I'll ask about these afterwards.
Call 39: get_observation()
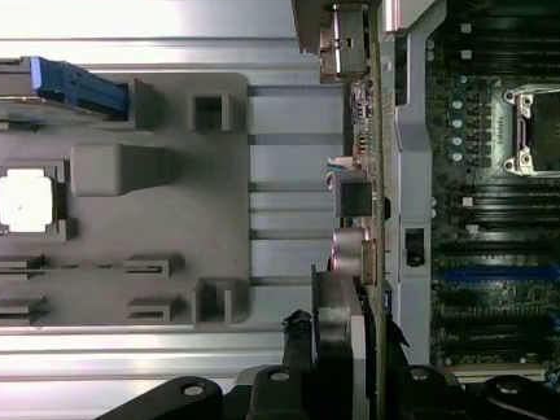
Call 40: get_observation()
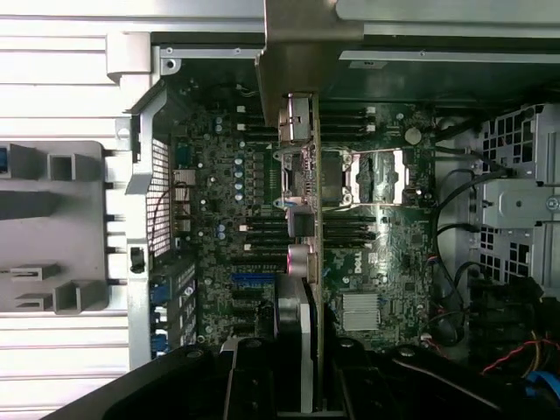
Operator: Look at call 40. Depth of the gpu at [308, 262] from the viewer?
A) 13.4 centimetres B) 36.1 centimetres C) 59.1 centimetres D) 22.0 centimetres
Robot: A
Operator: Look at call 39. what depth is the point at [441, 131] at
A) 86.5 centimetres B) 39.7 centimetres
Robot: B
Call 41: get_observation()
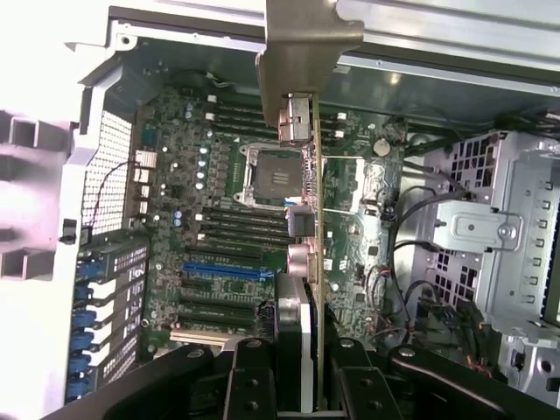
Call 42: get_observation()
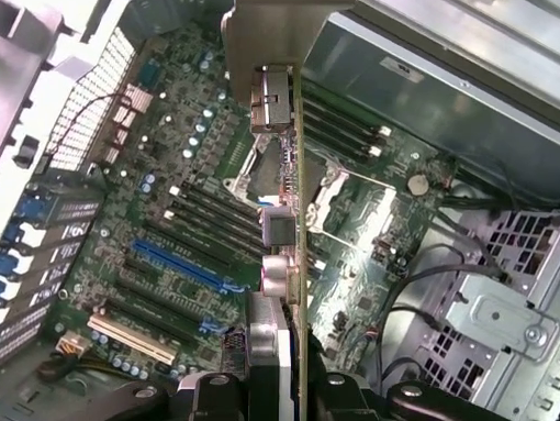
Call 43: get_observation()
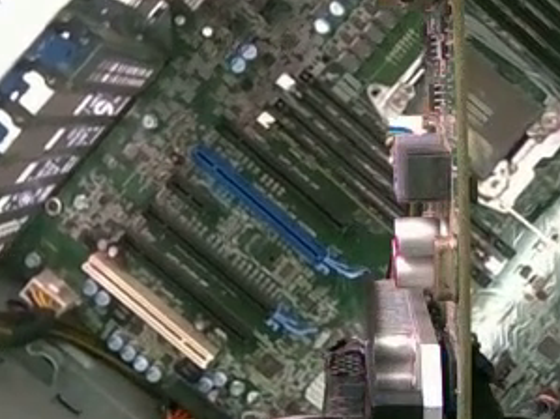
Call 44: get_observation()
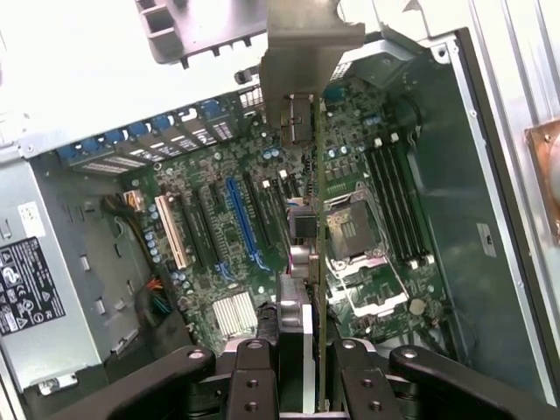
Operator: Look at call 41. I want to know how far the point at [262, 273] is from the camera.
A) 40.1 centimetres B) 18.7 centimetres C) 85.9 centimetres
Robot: A
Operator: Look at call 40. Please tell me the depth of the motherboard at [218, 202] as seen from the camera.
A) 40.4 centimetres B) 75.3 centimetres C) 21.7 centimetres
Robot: A
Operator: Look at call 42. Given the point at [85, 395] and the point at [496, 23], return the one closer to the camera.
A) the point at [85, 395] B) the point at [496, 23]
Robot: A
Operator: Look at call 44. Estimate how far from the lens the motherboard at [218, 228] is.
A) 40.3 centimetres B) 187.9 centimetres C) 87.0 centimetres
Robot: A
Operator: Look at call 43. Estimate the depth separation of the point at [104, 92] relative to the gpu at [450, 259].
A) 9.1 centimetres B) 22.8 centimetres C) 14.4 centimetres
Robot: B
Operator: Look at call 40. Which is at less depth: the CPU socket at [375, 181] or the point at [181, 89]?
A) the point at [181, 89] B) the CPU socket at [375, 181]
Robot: A
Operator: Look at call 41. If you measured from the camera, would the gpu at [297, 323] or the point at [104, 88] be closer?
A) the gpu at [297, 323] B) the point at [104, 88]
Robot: A
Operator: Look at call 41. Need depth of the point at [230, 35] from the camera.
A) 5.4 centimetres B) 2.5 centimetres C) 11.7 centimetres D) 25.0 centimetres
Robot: D
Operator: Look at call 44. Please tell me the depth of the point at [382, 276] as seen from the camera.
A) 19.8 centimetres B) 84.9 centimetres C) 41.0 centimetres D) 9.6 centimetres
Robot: C
